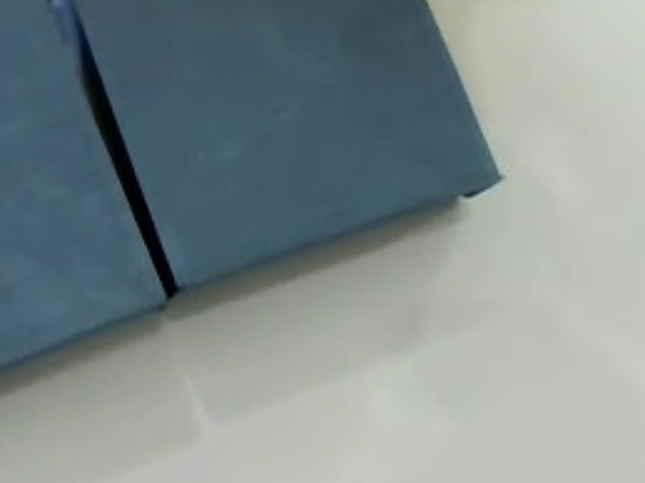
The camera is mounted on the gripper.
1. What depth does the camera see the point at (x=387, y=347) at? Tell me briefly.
The point at (x=387, y=347) has a depth from the camera of 55.9 centimeters.
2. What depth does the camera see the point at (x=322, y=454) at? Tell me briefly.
The point at (x=322, y=454) has a depth from the camera of 52.1 centimeters.
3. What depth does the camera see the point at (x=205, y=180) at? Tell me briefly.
The point at (x=205, y=180) has a depth from the camera of 50.6 centimeters.
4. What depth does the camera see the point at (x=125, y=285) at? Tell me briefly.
The point at (x=125, y=285) has a depth from the camera of 47.9 centimeters.
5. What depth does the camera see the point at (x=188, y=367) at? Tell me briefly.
The point at (x=188, y=367) has a depth from the camera of 53.1 centimeters.
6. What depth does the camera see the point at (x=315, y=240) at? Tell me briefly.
The point at (x=315, y=240) has a depth from the camera of 51.6 centimeters.
